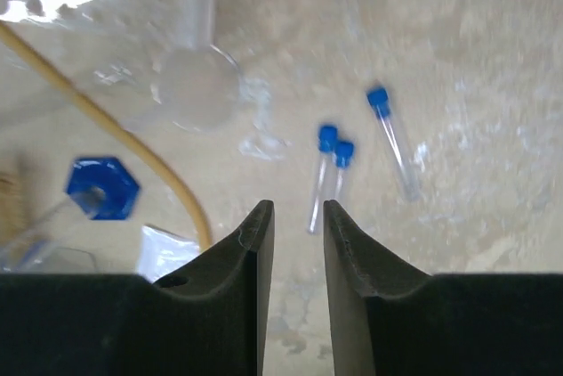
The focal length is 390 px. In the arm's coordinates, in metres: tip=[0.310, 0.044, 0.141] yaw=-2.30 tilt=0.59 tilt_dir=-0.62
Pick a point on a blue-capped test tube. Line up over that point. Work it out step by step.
Blue-capped test tube: pixel (377, 97)
Where the gripper would land: (313, 134)
Error right in the picture: about 0.043 m
Error up in the picture: about 0.027 m
Picture right, in the arm's axes = (cos(yaw), sin(yaw)) = (cos(-2.30), sin(-2.30)) = (-0.666, -0.746)
Picture up, in the arm's axes = (-sin(yaw), cos(yaw)) = (0.746, -0.666)
Move = error right * picture right + error up * picture up = 0.043 * (-0.666, -0.746) + 0.027 * (0.746, -0.666) = (-0.008, -0.050) m
New position = tip + move = (0.310, 0.044) + (-0.008, -0.050) = (0.302, -0.006) m
Length of the move = sqrt((-0.008)^2 + (-0.050)^2) = 0.051 m
Lined up before moving (within 0.02 m)? 0.051 >= 0.02, so no
